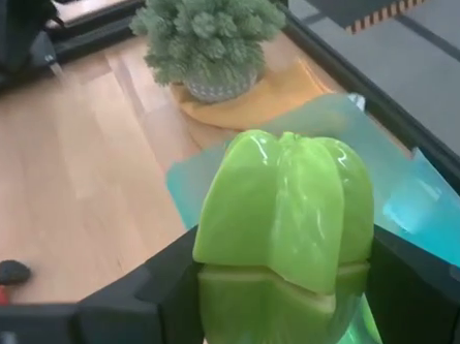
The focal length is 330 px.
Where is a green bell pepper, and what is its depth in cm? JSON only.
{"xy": [283, 232], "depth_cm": 7.8}
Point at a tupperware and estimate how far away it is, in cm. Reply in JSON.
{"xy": [414, 223], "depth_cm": 31.2}
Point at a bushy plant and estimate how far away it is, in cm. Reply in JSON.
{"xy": [212, 37], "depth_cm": 31.1}
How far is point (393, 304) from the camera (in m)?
0.08
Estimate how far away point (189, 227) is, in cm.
26.7
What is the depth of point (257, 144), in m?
0.08
